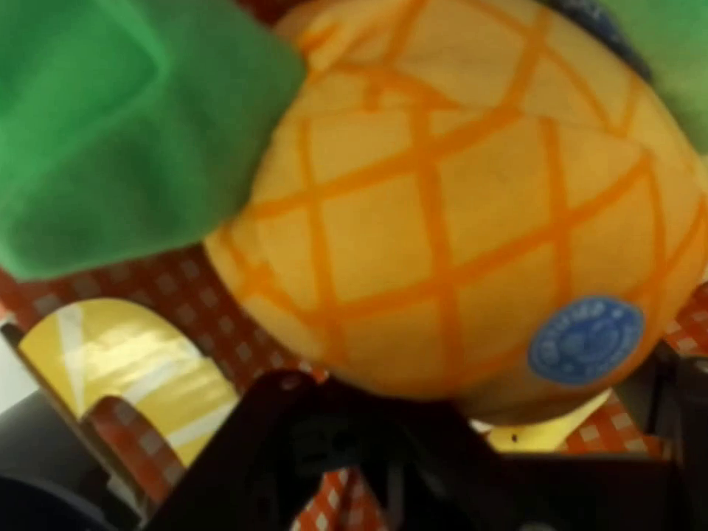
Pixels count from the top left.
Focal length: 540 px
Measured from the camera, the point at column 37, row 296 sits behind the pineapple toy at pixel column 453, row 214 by 0.049 meters.
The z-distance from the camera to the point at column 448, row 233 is 0.084 meters.
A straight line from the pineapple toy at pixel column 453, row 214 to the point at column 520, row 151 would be 0.014 meters long.
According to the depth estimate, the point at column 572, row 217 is 0.084 meters from the camera.
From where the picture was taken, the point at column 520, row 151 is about 0.081 meters away.
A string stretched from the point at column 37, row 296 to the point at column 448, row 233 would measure 0.101 meters.
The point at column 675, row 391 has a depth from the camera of 0.105 meters.
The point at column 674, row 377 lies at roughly 0.115 meters from the camera.
